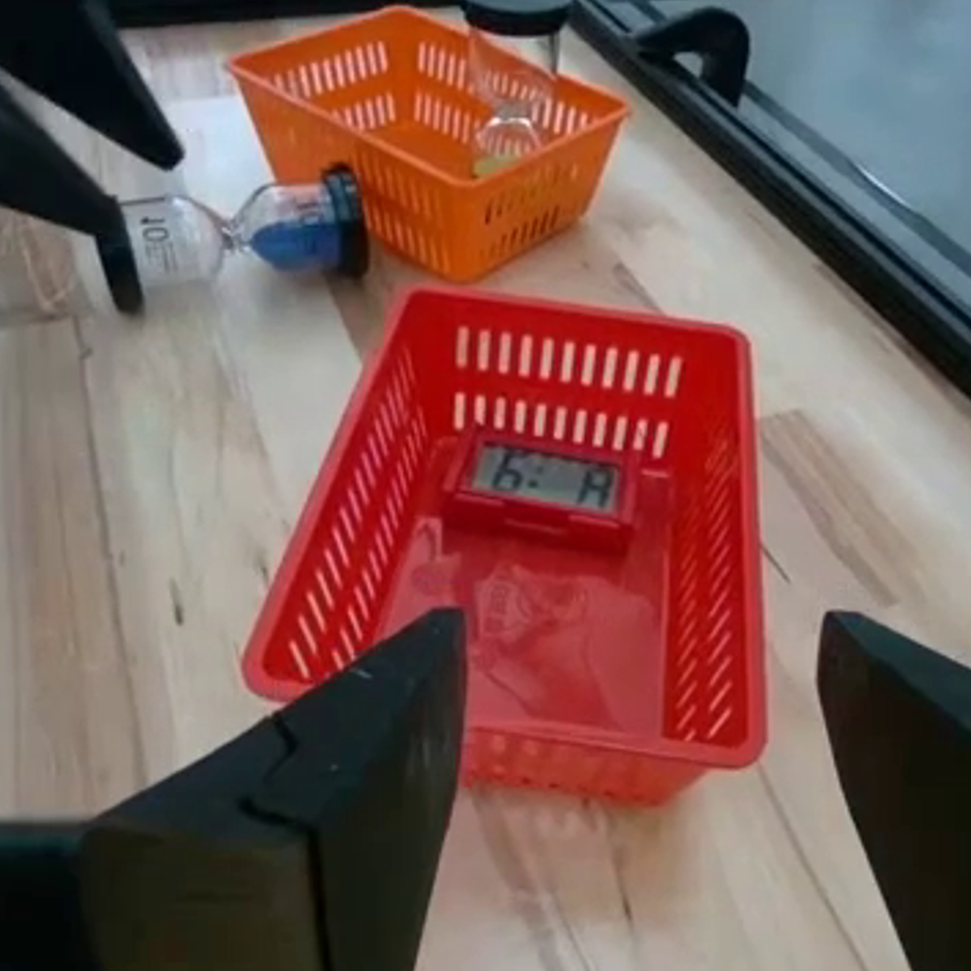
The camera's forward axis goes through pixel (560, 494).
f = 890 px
<question>Determine the vector, in cm, from the camera's origin to the timer, with components along x right, y down, z forward.</question>
<answer>(-13.3, -10.9, 37.5)</answer>
<question>Along the camera's axes (x right, y down, z forward), how many cm is the black digital clock from the gripper's fingertips in x, in y, and in z? Make each value positive if it lies on that axis's positive side of the fingertips.</question>
<answer>(-1.5, -2.1, 18.2)</answer>
